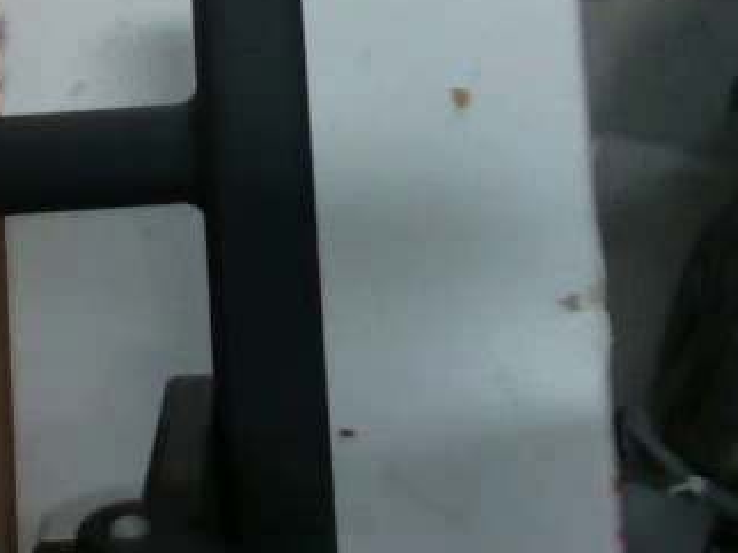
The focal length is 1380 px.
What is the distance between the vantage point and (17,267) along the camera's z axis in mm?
239

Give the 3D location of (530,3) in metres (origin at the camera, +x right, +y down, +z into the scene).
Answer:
(0.027, -0.047, 0.237)

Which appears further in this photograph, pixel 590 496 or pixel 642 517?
pixel 642 517

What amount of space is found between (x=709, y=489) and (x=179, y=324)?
0.412 meters

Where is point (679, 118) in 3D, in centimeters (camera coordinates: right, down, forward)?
(15.2, -7.8, 68.9)

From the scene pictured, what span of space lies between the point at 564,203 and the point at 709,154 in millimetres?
474

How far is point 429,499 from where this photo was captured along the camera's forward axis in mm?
232

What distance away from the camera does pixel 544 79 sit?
0.773 feet

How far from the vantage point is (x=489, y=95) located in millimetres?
236

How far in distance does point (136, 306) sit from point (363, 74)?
56mm

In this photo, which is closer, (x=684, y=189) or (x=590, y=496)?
(x=590, y=496)

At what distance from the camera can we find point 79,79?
24.0 centimetres

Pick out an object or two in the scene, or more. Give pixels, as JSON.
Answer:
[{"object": "handle", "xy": [250, 242]}]

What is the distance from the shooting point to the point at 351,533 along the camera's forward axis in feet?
0.762

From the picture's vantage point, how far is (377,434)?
0.765 feet

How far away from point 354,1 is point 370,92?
0.016 metres

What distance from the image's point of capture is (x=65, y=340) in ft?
0.778

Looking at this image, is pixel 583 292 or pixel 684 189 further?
pixel 684 189
